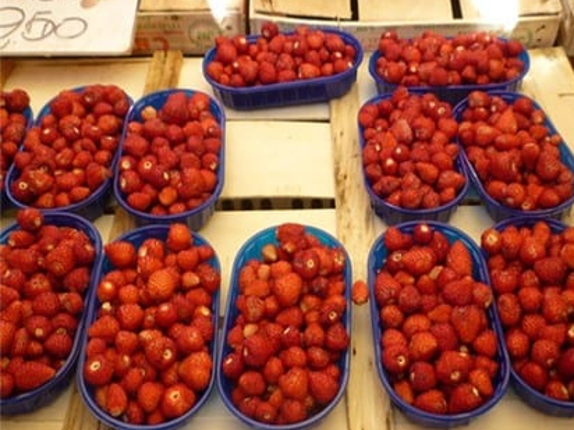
Question: Is the pile of strawberries at pixel column 287, row 329 more than 20 centimeters wide, edge to edge? Return a boolean.
Answer: False

Question: For a two-finger grasp, how wide is the strawberry at pixel column 32, row 375? (Unit: cm) A rough figure will do. Reply in plain English.
Answer: Something like 2 centimeters.

Question: How long is the strawberry at pixel column 32, row 375 at its longest point? (Unit: cm) A rough figure will do. Reply in plain English.
Answer: Best guess, 3 centimeters.

